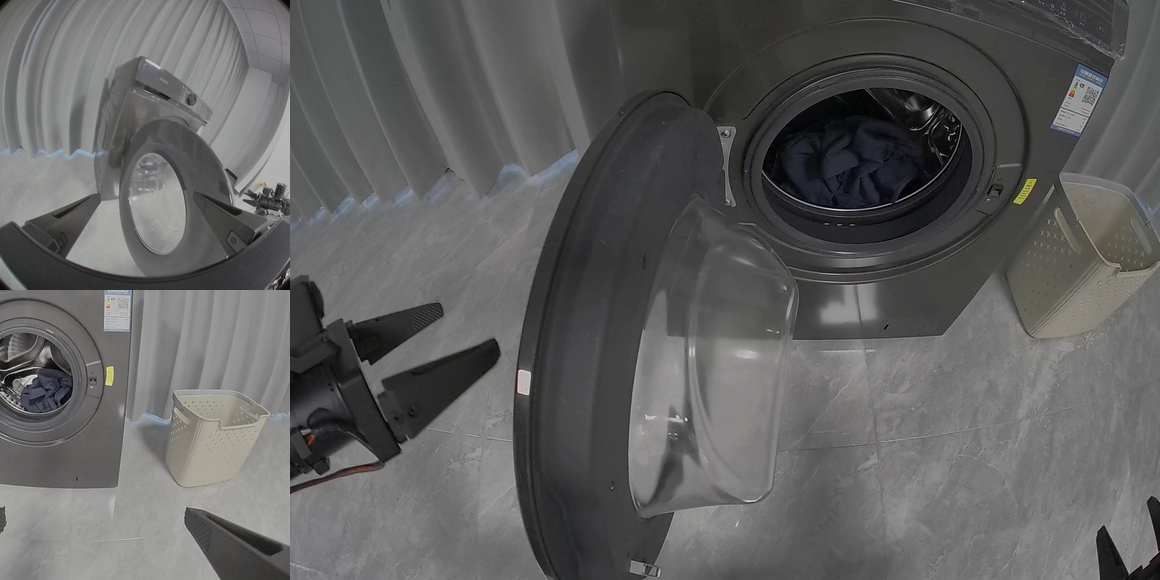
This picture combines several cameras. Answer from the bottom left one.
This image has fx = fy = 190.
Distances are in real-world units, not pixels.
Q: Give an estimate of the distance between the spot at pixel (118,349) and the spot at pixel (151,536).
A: roughly 0.619 m
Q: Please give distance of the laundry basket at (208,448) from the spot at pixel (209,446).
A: roughly 0.013 m
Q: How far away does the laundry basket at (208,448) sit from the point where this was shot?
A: roughly 0.747 m
